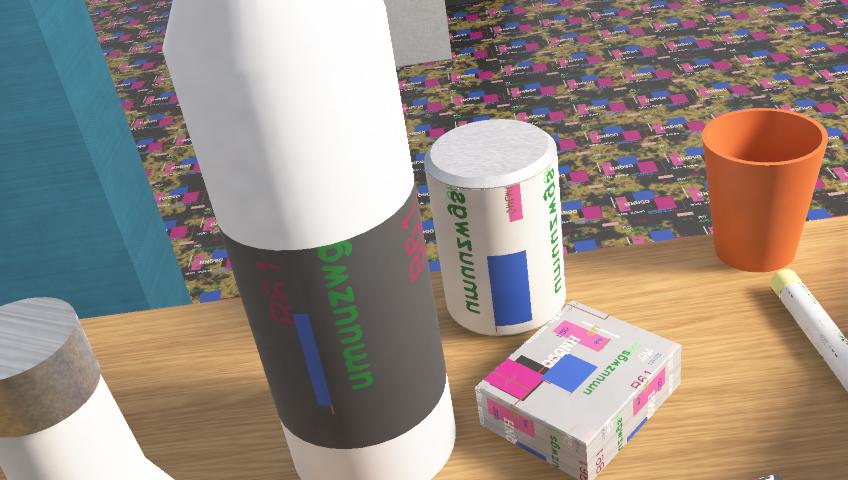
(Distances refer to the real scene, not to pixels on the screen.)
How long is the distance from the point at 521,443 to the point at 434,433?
0.157 feet

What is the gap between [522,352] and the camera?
1.579 ft

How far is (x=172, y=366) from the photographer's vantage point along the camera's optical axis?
55.8cm

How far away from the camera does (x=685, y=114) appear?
2.26 meters

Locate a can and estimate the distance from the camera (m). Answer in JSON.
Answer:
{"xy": [498, 225], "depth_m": 0.488}

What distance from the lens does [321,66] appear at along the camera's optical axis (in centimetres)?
32.4

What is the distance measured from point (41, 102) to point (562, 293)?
864 millimetres

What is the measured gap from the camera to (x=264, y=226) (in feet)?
1.18

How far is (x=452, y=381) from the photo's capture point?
51.2 cm

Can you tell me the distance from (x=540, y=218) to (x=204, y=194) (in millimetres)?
1870

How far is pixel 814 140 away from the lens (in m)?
0.53

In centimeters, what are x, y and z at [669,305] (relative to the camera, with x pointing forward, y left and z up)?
(54.0, -14.6, -3.9)

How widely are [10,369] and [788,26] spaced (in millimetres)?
2733

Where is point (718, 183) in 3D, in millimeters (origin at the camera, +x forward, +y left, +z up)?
(530, -172, 33)

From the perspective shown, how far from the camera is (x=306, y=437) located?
43.1cm

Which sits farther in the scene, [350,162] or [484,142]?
[484,142]

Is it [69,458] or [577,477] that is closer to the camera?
[69,458]

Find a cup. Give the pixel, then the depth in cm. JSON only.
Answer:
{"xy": [761, 191], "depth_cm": 51.4}
